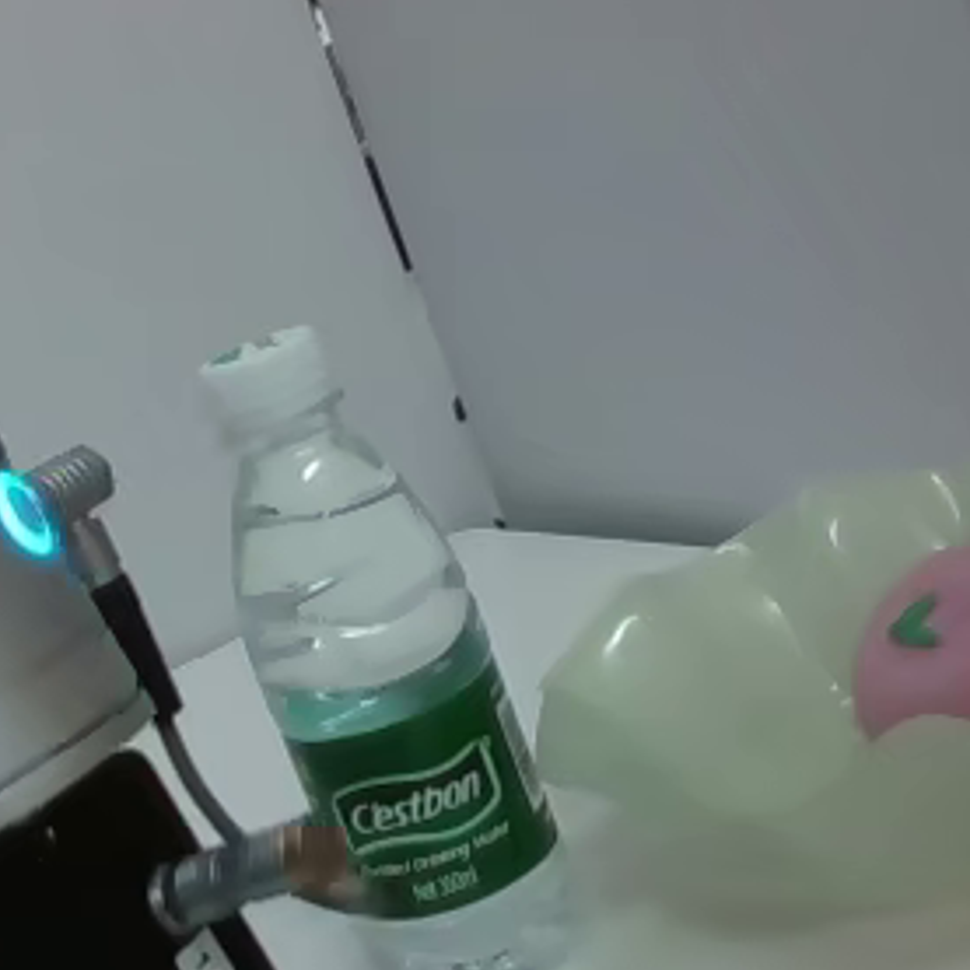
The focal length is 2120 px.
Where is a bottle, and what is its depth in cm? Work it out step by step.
Pixel: (362, 632)
Opposite edges: (272, 706), (481, 625)
Span in pixels = sqrt((481 - 272)^2 + (706 - 625)^2) = 224 px
True span: about 5.7 cm
Depth = focal length * true span / span in pixels = 2120 * 5.7 / 224 = 53.9 cm
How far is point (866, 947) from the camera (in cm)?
51.0
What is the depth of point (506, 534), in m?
0.991
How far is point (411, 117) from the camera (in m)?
0.920
